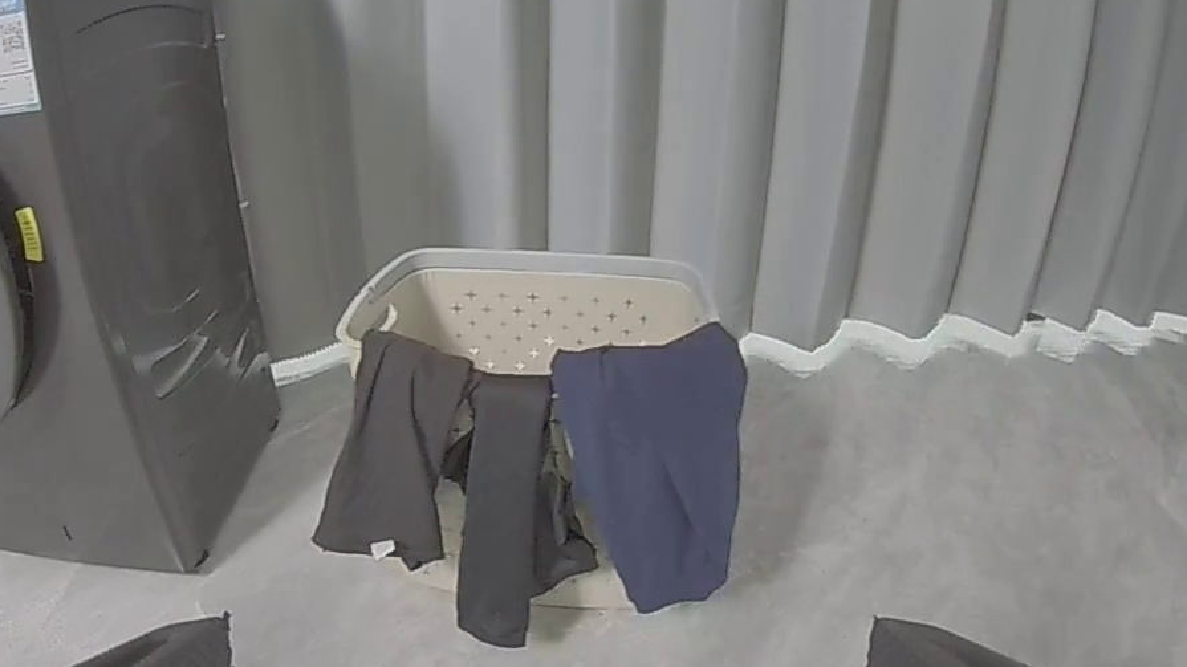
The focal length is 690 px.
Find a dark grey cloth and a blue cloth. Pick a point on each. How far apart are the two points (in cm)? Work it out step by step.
Dark grey cloth: at (414, 390), depth ≈ 61.8 cm
Blue cloth: at (653, 419), depth ≈ 58.6 cm
Difference in the image plane ≈ 21.1 cm
Depth difference = 61.8 - 58.6 = 3.2 cm
Straight-line distance = √(difference in the image plane² + depth difference²) = √(21.1² + 3.2²) = 21.3 cm
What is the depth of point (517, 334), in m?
0.886
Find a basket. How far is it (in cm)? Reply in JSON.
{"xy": [501, 313], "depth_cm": 87.9}
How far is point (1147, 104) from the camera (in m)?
1.059
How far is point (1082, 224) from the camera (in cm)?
118.8
